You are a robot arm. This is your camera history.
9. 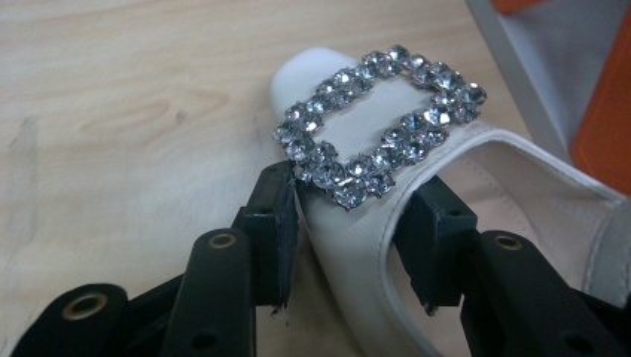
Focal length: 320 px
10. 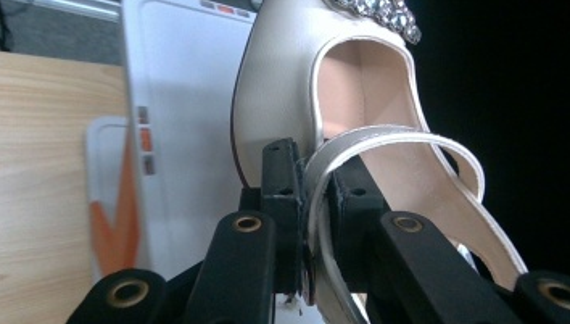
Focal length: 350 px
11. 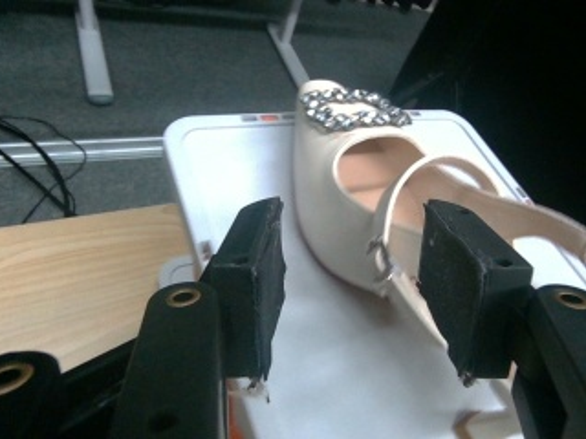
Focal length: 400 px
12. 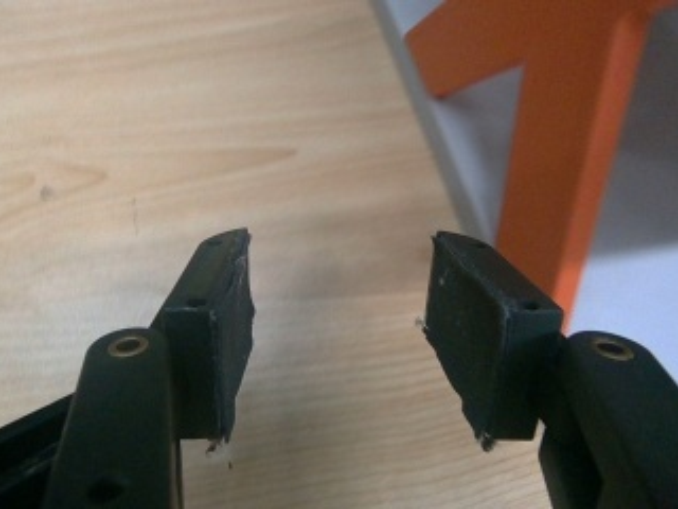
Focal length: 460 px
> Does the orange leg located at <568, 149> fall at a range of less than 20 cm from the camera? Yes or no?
yes
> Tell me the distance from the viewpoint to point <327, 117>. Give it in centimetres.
The camera is 19.5 cm from point <327, 117>.
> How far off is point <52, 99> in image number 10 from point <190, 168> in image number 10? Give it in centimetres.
That's roughly 22.3 cm.
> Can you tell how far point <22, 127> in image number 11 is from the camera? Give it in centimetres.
Maybe 116.2 cm.
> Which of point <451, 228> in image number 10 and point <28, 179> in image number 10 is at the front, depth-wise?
Point <451, 228> in image number 10 is nearer the lens.
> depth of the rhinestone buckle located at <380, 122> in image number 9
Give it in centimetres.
Roughly 9.7 cm from the viewpoint.
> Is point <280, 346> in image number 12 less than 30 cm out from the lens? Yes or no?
yes
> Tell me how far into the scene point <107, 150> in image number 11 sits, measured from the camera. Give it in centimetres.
Somewhere near 118.4 cm.
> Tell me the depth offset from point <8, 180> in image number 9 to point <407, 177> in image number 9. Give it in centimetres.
Estimated -4.1 cm.
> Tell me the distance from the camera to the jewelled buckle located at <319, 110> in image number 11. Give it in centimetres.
Depth: 21.1 cm.
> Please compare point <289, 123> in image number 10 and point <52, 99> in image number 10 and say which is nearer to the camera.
Point <289, 123> in image number 10 is the nearer one.
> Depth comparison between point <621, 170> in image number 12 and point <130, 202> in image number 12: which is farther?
Point <621, 170> in image number 12 is the more distant one.
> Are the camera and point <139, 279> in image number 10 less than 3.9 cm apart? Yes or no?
no
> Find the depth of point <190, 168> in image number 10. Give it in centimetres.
17.6 cm from the camera.
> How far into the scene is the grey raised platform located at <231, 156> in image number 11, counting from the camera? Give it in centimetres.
It's roughly 22.9 cm from the lens.
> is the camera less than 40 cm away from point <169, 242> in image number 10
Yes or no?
yes
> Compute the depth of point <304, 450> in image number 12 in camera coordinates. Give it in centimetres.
13.3 cm from the camera.
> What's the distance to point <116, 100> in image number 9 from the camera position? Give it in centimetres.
14.1 cm, roughly.
